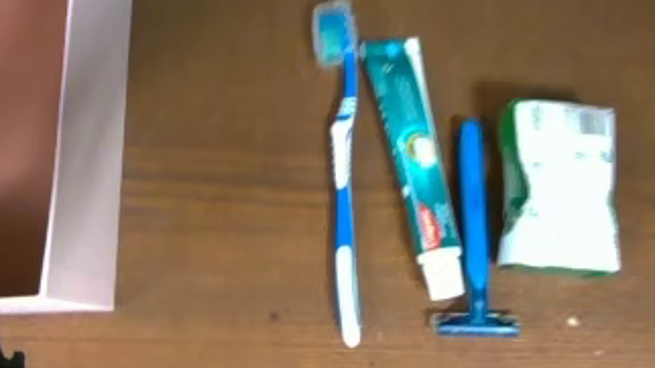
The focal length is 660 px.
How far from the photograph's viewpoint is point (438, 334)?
0.346m

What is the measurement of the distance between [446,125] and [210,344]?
6.81 inches

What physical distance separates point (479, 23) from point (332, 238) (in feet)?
0.509

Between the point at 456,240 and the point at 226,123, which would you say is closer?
the point at 456,240

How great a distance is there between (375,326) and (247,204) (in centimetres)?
9.3

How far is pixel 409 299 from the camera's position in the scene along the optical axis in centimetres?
35.0

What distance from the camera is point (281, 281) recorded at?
1.155 ft

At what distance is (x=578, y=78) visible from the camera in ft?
1.243

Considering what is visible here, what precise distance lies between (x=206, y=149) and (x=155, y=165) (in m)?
0.029

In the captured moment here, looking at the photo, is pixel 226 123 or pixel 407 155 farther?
pixel 226 123

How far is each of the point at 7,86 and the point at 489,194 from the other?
28.1cm

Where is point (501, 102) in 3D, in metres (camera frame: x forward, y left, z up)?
(0.375, -0.099, 0.047)

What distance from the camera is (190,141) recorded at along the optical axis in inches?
14.55

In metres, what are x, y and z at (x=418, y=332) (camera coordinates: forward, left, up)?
(0.346, -0.046, -0.075)

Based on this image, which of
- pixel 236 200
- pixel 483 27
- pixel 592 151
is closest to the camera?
pixel 592 151

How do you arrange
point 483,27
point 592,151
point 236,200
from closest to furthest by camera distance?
point 592,151 → point 236,200 → point 483,27

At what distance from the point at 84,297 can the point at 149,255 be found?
2.21 inches

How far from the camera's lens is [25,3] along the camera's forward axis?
385mm

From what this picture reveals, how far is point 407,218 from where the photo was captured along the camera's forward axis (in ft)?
1.180

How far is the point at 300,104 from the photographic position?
0.375 meters

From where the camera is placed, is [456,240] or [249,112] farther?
[249,112]

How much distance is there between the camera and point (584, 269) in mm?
326

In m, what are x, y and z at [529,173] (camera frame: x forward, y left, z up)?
(0.334, -0.102, 0.006)
